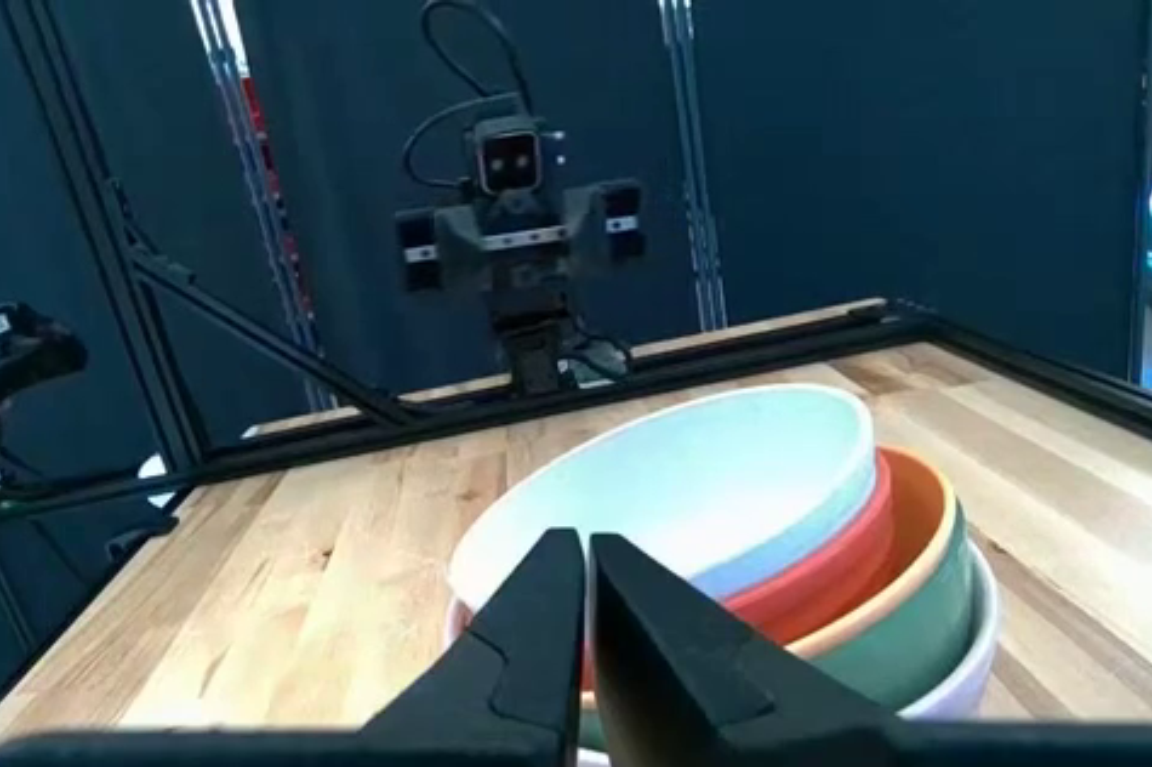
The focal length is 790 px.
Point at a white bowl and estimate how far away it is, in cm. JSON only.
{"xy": [731, 481], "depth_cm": 29.1}
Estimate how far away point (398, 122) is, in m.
1.649
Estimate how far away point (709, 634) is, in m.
0.074
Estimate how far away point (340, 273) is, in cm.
176.7
